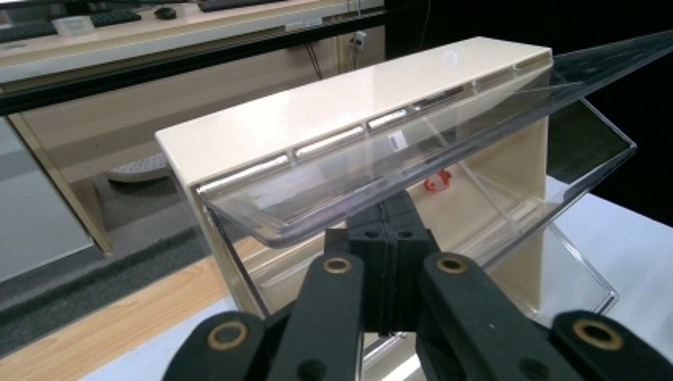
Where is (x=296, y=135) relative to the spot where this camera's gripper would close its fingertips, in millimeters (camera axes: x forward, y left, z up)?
(51, 29, 34)

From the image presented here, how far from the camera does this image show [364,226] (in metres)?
0.088

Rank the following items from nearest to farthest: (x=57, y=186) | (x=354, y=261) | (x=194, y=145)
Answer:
(x=354, y=261) → (x=194, y=145) → (x=57, y=186)

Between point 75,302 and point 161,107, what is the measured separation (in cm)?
74.0

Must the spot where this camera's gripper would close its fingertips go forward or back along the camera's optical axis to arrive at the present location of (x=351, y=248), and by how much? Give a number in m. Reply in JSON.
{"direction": "back", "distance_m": 0.031}

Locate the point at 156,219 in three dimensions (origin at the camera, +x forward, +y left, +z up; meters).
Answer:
(1.502, 0.790, -0.127)

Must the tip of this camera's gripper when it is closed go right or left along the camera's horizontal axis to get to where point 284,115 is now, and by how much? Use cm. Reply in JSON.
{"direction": "left", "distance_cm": 3.7}

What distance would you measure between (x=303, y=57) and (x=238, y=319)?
61.32 inches

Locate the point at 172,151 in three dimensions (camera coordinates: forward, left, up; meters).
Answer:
(0.159, 0.076, 0.018)

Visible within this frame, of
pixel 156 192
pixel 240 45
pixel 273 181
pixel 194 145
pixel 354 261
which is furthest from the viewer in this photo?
pixel 156 192

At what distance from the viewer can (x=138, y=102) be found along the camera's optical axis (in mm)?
1205

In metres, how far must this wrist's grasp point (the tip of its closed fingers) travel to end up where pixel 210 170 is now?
0.067

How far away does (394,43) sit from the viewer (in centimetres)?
138.7

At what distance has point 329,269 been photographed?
0.238 ft

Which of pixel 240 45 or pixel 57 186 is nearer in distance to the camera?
pixel 240 45

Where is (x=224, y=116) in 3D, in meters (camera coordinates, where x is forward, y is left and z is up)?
(0.187, 0.061, 0.040)

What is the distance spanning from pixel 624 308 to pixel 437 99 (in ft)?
1.085

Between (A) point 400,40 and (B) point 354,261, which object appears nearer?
(B) point 354,261

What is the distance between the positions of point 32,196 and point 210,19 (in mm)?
832

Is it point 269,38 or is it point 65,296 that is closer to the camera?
point 269,38

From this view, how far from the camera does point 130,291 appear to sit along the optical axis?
120.4cm

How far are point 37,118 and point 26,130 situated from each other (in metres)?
0.051

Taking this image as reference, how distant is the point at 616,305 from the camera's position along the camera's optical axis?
0.356 m

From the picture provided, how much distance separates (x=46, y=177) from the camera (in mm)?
1122

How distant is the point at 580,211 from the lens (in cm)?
47.2

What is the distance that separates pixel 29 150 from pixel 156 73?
21.89 inches

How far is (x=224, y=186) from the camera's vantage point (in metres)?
0.138
